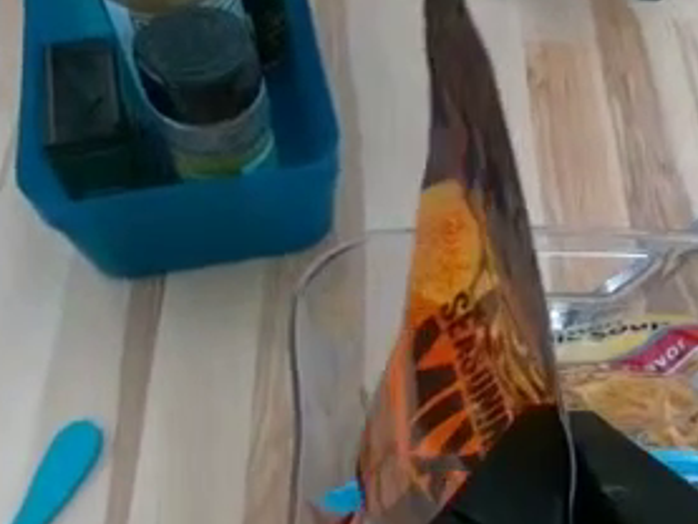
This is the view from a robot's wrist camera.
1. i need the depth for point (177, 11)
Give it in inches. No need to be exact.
13in
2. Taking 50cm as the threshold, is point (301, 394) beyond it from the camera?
no
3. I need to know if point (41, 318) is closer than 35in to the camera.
yes
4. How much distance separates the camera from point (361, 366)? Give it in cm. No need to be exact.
36cm
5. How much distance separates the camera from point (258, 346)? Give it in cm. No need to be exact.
37cm
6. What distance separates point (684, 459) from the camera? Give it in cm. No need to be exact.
21cm
